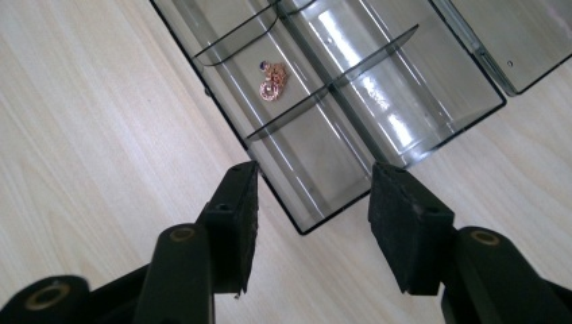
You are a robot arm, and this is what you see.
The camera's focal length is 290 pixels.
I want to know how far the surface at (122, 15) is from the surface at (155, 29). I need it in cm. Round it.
Straight-line distance, the surface at (122, 15) to the surface at (155, 29): 3 centimeters.

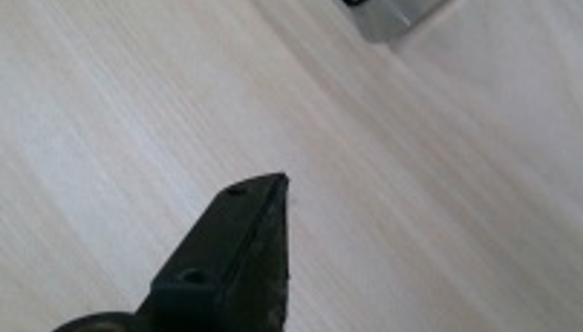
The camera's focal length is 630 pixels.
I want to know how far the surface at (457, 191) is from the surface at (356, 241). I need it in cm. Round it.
Straight-line distance, the surface at (457, 191) to the surface at (356, 241): 3 centimeters.

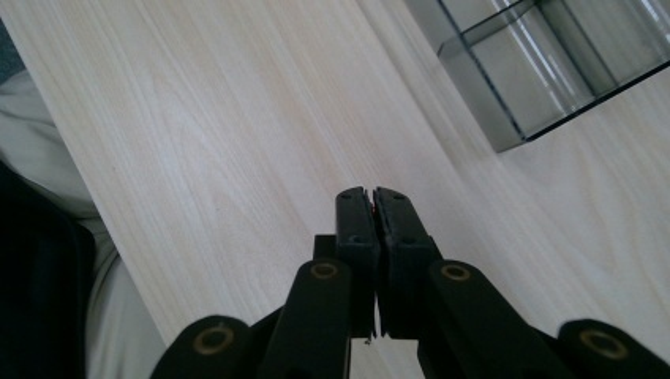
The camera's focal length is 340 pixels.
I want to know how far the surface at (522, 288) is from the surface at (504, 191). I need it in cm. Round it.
Straight-line distance, the surface at (522, 288) to the surface at (504, 191): 5 centimeters.

